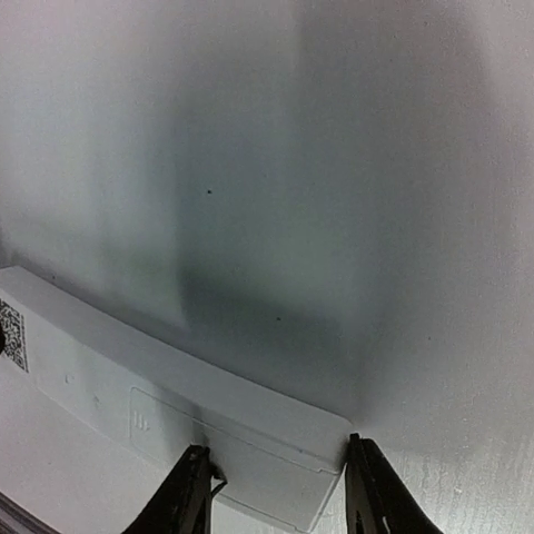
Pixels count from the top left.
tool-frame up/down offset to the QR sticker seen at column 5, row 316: Up by 2.1 centimeters.
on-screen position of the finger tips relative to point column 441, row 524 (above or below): Above.
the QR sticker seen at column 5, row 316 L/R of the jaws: Left.
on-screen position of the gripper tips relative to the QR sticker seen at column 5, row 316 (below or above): Below.
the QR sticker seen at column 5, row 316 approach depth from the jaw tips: 3.6 centimeters.
